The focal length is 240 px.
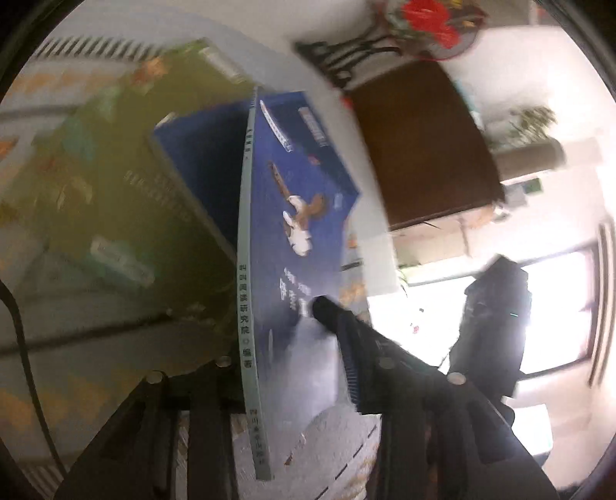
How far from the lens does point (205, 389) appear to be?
2.59 inches

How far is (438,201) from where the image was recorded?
0.388 meters

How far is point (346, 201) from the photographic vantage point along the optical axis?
28.5 centimetres

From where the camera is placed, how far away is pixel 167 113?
11.6 centimetres

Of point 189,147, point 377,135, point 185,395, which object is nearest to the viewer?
point 185,395

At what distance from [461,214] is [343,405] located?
1.299 feet

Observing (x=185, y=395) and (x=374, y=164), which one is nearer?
(x=185, y=395)

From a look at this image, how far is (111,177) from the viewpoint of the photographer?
0.087 m

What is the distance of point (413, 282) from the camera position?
5.564 feet

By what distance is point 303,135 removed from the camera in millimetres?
232

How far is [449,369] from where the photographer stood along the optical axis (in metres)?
0.146

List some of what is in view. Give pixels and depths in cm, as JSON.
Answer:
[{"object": "green book", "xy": [116, 185], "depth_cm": 9.0}]

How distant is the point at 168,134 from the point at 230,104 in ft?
0.221

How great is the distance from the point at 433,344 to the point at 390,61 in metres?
1.788

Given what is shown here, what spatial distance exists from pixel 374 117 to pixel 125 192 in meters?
0.515

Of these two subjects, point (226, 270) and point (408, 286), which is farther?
point (408, 286)

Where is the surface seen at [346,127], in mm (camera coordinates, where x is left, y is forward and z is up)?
(-72, 368, 226)

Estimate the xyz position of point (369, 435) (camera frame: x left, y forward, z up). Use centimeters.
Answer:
(-8.4, 23.6, -23.5)
